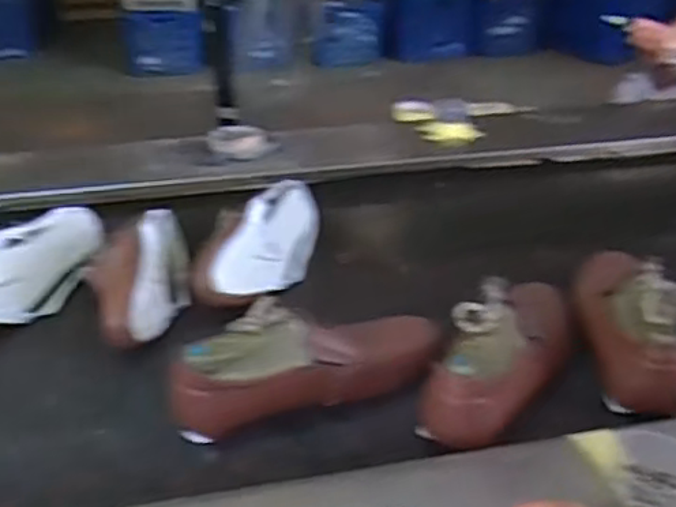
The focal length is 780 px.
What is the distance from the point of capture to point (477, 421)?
0.680 m

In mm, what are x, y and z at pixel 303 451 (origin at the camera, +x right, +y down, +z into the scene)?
(-32, 180, 707)

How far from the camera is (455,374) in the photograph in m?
0.677

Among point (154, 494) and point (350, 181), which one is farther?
point (350, 181)

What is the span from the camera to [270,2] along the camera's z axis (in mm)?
1418

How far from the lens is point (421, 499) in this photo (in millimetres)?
565

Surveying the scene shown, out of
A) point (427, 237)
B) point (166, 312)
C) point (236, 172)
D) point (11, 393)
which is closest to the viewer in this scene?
point (11, 393)

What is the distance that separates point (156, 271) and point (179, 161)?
0.440 metres

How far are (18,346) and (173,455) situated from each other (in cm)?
27.1

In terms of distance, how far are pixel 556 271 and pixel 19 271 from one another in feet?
2.228

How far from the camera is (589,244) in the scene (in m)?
1.093

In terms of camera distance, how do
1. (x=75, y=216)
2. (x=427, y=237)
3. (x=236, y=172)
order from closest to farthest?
(x=75, y=216), (x=427, y=237), (x=236, y=172)

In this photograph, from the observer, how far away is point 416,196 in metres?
1.241

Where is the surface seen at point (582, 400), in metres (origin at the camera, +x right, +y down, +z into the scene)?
(0.246, 0.147, 0.781)

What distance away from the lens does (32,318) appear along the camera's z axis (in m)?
0.906

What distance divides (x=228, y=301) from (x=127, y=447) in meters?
0.230

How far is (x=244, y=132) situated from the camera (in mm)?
1324

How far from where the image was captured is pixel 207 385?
2.326 feet

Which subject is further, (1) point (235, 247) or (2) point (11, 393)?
(1) point (235, 247)

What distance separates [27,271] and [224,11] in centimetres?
77.2

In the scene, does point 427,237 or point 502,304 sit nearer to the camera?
point 502,304

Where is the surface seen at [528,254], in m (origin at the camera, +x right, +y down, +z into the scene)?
(0.269, 0.001, 1.099)

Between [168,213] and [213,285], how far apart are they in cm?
18.3
